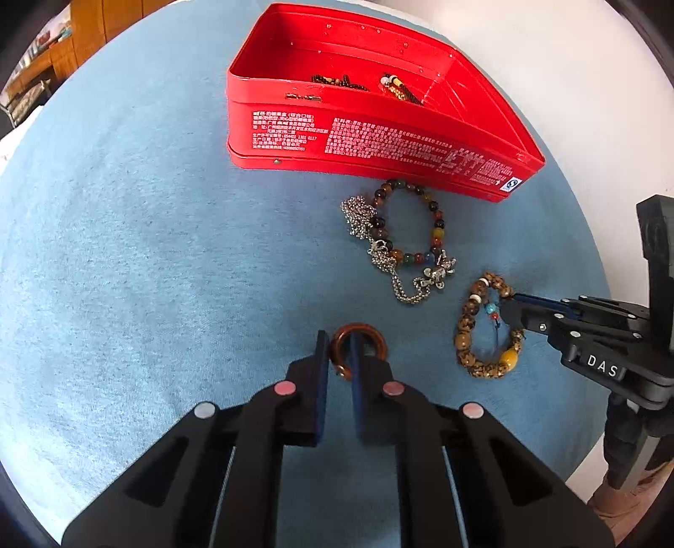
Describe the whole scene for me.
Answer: An open red box with white printing on its side sits on a blue surface, with a few beaded items inside it. In front of it lie beaded bracelets, a silver chain and a brown ring. Black gripper jaws reach in around the ring from the bottom, and another black gripper is by a bracelet on the right.
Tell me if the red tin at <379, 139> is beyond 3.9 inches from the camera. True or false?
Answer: True
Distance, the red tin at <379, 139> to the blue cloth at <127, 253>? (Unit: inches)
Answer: 6
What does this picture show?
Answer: It shows two black grippers among pieces of jewellery on a blue surface, with an open red box behind them.
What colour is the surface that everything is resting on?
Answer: The surface is blue.
